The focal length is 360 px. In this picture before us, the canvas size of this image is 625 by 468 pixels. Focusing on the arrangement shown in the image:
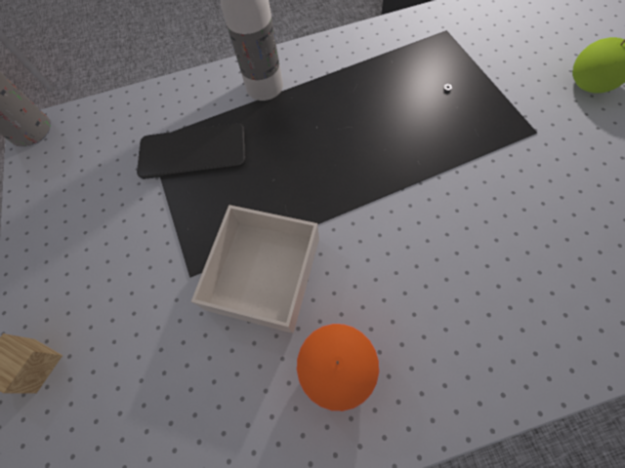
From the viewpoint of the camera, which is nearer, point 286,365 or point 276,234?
point 286,365

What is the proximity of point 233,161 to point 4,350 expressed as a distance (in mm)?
341

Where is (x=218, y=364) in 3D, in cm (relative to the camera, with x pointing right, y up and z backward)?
(-10.8, -14.9, -41.5)

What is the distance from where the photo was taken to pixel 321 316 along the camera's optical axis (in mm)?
429

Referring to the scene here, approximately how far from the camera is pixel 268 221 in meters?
0.45

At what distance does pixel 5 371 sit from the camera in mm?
382

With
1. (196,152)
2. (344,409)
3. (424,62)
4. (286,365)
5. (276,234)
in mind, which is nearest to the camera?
(344,409)

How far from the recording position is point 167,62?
153.6cm

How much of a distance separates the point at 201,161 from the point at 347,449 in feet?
1.33

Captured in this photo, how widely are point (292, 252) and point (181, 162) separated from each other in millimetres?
215

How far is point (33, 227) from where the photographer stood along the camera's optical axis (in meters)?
0.50

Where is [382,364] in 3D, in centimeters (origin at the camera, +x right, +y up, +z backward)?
(7.8, -14.5, -40.4)

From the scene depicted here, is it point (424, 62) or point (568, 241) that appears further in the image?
point (424, 62)

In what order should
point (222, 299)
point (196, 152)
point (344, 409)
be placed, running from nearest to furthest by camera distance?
point (344, 409)
point (222, 299)
point (196, 152)

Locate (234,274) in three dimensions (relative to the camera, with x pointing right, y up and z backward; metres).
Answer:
(-0.097, -0.050, -0.452)

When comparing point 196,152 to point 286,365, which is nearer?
point 286,365

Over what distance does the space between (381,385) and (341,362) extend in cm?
9.0

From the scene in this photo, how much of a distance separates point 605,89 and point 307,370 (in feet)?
1.82

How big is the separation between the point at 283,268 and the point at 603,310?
14.58 inches

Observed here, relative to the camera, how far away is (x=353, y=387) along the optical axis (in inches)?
13.04

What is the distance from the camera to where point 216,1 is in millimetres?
1680

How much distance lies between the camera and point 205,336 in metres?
0.43

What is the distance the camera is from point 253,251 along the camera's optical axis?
0.46 meters
